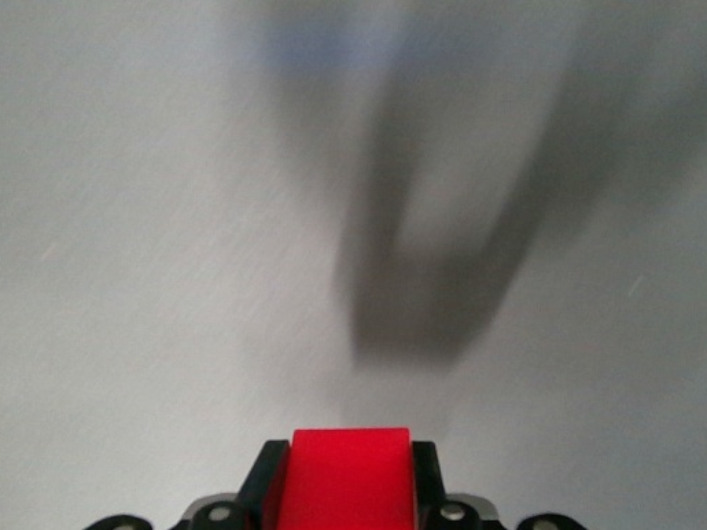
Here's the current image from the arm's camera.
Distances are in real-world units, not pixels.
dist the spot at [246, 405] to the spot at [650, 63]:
17.2 centimeters
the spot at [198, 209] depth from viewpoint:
16.2 centimeters
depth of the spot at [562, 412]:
19.6 centimeters
